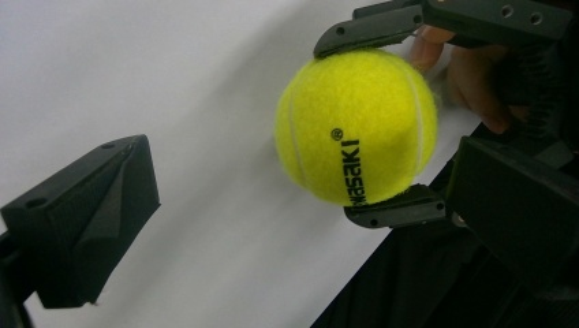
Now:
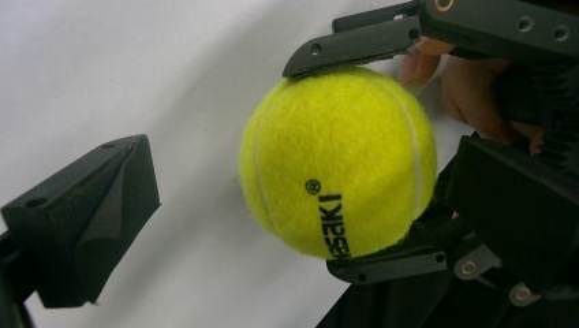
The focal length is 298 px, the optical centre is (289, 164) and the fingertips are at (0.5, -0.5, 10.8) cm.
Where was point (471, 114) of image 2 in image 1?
[473, 99]
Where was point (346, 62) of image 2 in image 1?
[363, 41]
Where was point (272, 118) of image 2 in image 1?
[305, 85]
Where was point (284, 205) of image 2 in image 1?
[313, 151]
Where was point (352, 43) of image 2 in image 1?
[369, 26]
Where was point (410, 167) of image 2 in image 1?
[413, 121]
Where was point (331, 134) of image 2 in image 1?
[352, 94]
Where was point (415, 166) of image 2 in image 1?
[418, 121]
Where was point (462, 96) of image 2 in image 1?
[464, 84]
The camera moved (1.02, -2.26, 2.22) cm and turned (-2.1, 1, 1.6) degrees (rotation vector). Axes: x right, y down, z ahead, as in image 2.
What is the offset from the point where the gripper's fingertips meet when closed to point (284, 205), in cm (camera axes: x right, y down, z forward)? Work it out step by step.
Match in image 1: (313, 151)
Lens distortion: small
Corrected for the turn = (313, 151) rotated by (2.1, -1, -1.6) degrees = (307, 139)
Shift in y = 139 - 205 = -66 px
Pixels from centre = 139 - 164 = -25 px
Depth = (focal length * move down - pixels from centre * move ahead) / shift = (298 * (-2.26) - (-25) * 2.22) / (-66) = (-673.48 - (-55.5)) / (-66) = -617.98 / (-66) = 9.4 cm
Right of the camera = (x - centre x) * depth / focal length = (284 - 289) * 9.4 / 298 = -0.2 cm
Down from the camera = (y - centre y) * depth / focal length = (205 - 164) * 9.4 / 298 = 1.3 cm
From the fingertips = (right, down, depth) - fingertips = (-0.2, 1.3, 9.4) - (0.5, -0.5, 10.8) = (-0.7, 1.8, -1.4) cm
Between the fingers? maybe
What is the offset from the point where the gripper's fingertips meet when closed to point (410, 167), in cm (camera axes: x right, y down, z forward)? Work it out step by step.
Match in image 1: (413, 121)
Lens distortion: small
Corrected for the turn = (413, 121) rotated by (2.1, -1, -1.6) degrees = (406, 107)
Shift in y = 107 - 167 = -60 px
Pixels from centre = 107 - 164 = -57 px
Depth = (focal length * move down - pixels from centre * move ahead) / shift = (298 * (-2.26) - (-57) * 2.22) / (-60) = (-673.48 - (-126.54)) / (-60) = -546.94 / (-60) = 9.1 cm
Right of the camera = (x - centre x) * depth / focal length = (410 - 289) * 9.1 / 298 = 3.7 cm
Down from the camera = (y - centre y) * depth / focal length = (167 - 164) * 9.1 / 298 = 0.1 cm
From the fingertips = (right, down, depth) - fingertips = (3.7, 0.1, 9.1) - (0.5, -0.5, 10.8) = (3.2, 0.6, -1.7) cm
Between the fingers? maybe
